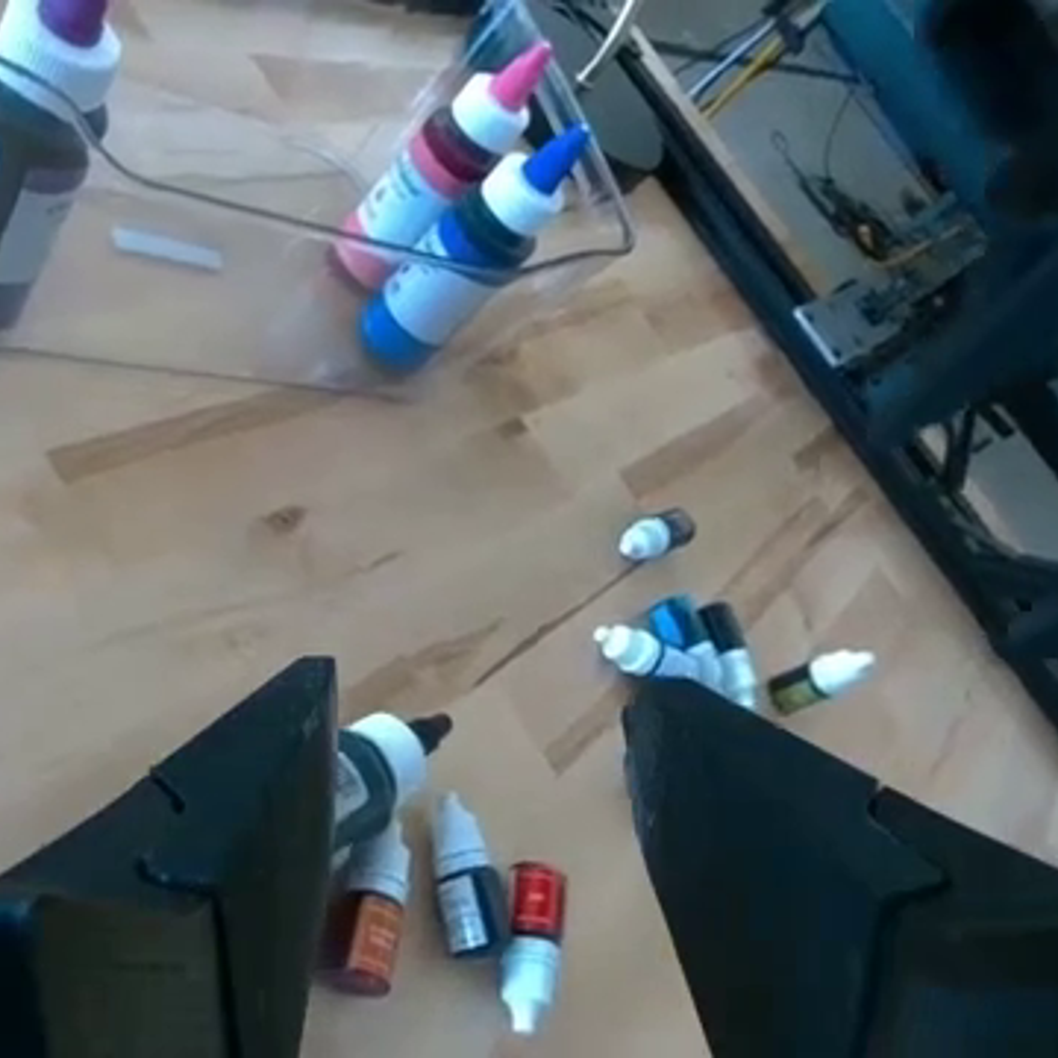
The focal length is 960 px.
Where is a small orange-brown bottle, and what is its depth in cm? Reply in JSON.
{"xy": [368, 912], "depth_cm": 27.1}
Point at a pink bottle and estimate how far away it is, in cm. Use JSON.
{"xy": [471, 130], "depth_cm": 37.0}
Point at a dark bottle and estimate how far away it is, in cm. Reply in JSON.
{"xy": [16, 157], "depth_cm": 25.6}
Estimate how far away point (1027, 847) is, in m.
0.528
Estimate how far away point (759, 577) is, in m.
0.525
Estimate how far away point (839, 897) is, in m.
0.067
